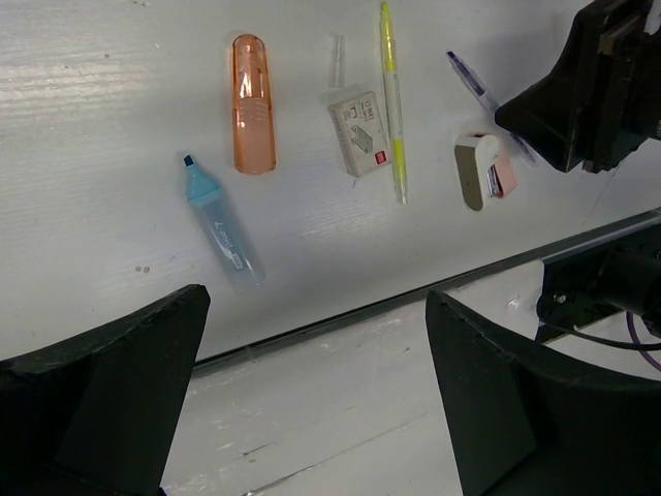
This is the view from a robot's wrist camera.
Which lies at a shorter distance from the camera: the spot at (175,143) or the spot at (259,302)? Return JSON.
=> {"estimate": "spot at (175,143)"}
camera to the spot at (221,345) distance pls
Report lengths in m. Return JSON.
=> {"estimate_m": 0.316}
The spot at (175,143) to the spot at (430,450), how far (m)? Return JSON.
=> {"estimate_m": 0.420}
Is the spot at (595,57) more distant from the camera than 0.1 m? Return JSON.
=> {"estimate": true}
What's the distance from my viewpoint to the spot at (438,204) (m)? Return JSON.
=> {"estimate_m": 0.353}
